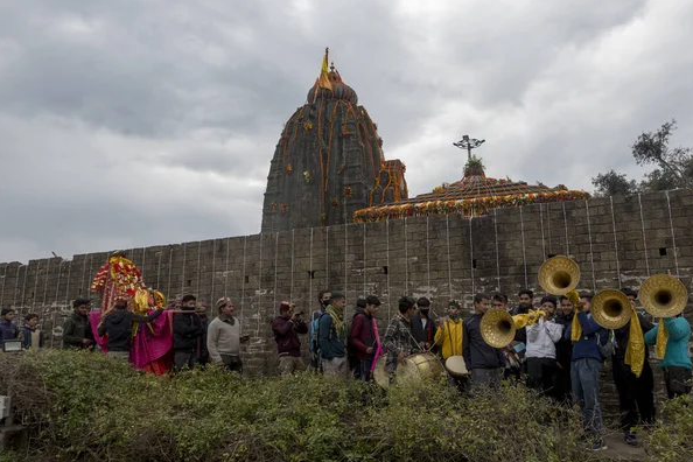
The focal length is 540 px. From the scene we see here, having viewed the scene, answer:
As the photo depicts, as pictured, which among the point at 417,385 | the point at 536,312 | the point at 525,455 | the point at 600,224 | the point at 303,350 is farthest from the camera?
the point at 303,350

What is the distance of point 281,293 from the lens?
9.83 meters

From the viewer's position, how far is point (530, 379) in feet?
18.9

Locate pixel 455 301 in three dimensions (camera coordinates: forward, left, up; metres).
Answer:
(7.80, -1.57, -1.01)

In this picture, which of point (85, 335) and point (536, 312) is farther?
point (85, 335)

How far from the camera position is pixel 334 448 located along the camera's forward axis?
4.10 meters

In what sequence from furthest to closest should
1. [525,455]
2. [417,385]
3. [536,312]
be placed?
1. [536,312]
2. [417,385]
3. [525,455]

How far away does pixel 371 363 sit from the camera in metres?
6.71

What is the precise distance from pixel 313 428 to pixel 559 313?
308cm

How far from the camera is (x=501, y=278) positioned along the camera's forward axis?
317 inches

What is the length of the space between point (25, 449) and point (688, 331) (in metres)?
6.60

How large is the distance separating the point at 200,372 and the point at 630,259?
5.72 m

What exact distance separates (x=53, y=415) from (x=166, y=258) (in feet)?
20.0

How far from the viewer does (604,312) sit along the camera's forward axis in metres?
5.31

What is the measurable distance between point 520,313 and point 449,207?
15.9 ft

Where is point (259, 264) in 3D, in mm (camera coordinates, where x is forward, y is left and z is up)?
(10180, 1629, -623)

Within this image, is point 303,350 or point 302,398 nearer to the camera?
point 302,398

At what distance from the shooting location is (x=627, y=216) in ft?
24.2

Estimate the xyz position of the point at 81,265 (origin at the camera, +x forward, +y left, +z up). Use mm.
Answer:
(12250, 5986, -776)

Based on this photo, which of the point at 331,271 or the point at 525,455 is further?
the point at 331,271

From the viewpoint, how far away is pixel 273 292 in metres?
9.91

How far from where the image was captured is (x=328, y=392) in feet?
17.2

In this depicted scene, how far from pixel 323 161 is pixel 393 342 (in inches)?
809
